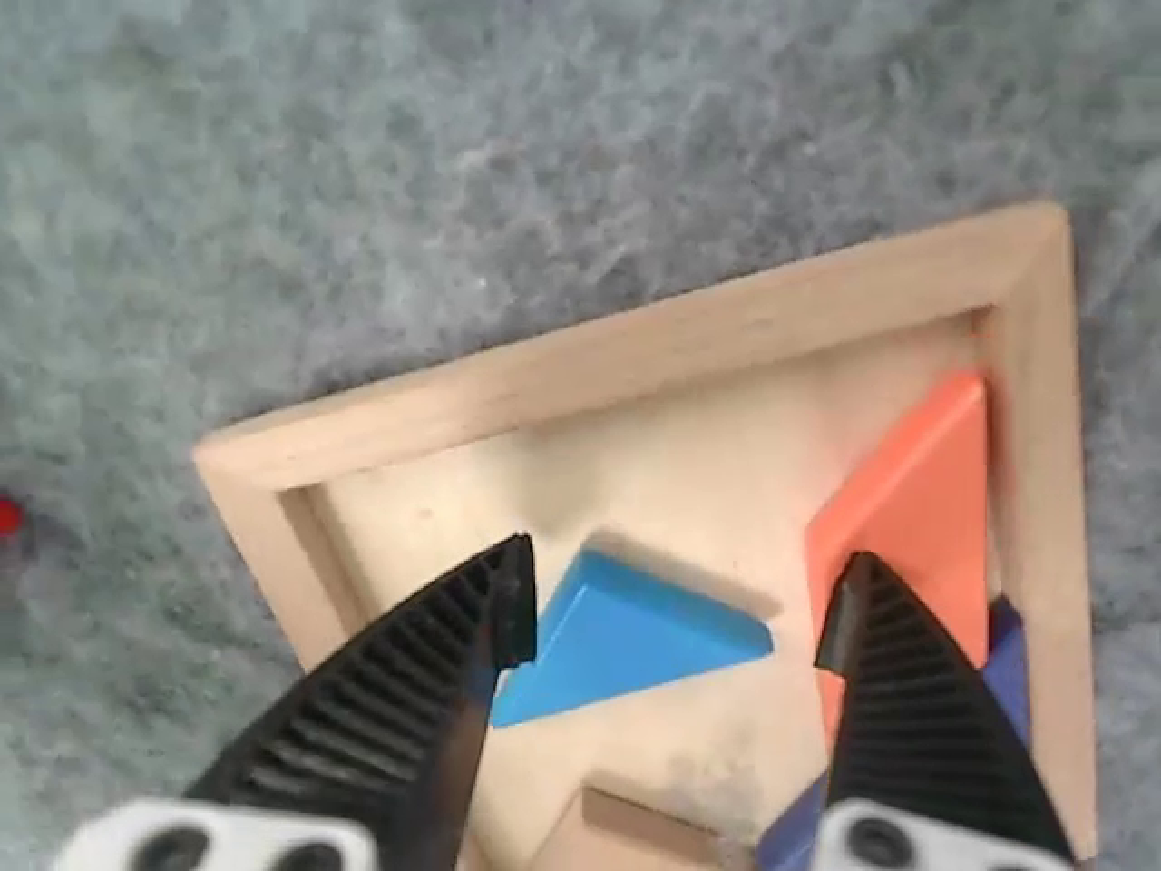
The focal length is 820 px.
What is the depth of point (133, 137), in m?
0.104
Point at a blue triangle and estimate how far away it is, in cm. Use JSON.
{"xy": [619, 630], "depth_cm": 12.5}
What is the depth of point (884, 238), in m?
0.107
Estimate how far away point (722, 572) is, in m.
0.130
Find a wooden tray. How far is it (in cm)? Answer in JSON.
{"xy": [675, 434], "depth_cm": 12.0}
